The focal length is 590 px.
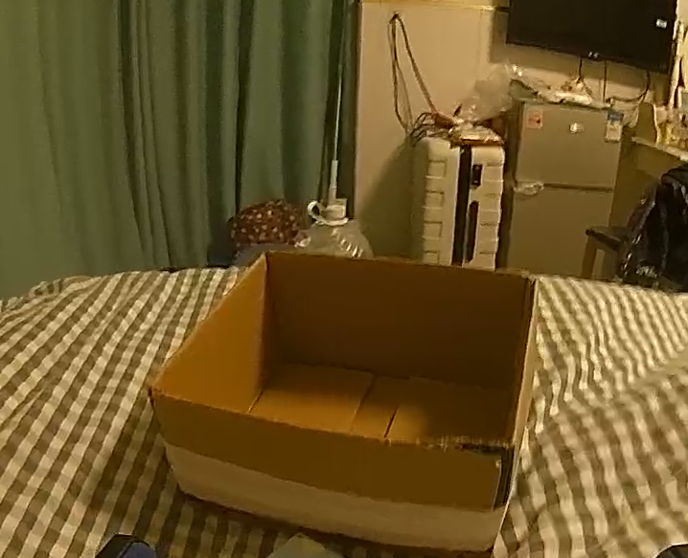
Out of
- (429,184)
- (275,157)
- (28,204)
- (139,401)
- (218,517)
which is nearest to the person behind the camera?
(218,517)

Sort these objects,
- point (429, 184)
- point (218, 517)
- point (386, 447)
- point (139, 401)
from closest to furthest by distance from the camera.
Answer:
point (386, 447) → point (218, 517) → point (139, 401) → point (429, 184)

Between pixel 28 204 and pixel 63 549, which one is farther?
pixel 28 204

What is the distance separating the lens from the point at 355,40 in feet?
7.16

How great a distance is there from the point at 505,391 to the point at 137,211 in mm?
2119

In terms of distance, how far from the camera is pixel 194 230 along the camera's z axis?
8.035ft

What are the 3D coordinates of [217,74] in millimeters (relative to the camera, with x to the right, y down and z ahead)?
(-519, -835, 2261)

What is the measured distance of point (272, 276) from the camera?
19.32 inches

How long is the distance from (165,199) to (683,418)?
2.27 meters

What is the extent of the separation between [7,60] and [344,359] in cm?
128.8

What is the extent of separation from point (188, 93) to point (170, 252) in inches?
26.37

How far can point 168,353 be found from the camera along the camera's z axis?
510 millimetres

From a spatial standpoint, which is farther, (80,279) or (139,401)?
(80,279)

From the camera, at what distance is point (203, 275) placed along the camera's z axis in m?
0.67

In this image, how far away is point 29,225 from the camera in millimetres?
1419

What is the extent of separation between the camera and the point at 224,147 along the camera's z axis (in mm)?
2359

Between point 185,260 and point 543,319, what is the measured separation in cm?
210.5

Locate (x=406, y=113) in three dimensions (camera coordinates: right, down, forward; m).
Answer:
(0.234, -0.657, 2.266)

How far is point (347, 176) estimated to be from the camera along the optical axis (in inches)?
93.53

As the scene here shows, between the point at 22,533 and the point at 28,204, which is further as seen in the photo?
the point at 28,204

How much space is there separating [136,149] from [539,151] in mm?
1517

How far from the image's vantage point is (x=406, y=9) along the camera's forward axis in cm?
213.2

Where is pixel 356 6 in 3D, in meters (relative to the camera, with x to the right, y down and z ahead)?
(0.027, -1.071, 2.140)
